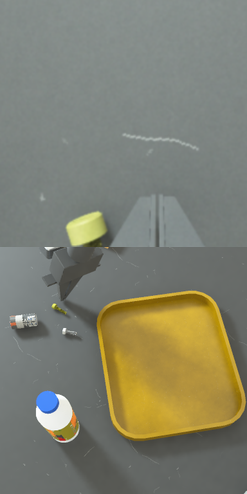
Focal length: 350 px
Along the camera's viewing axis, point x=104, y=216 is 116 mm out.
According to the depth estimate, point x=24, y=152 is 125 mm from the camera.
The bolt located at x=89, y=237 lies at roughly 107 mm from the camera.
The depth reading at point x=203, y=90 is 104 mm.
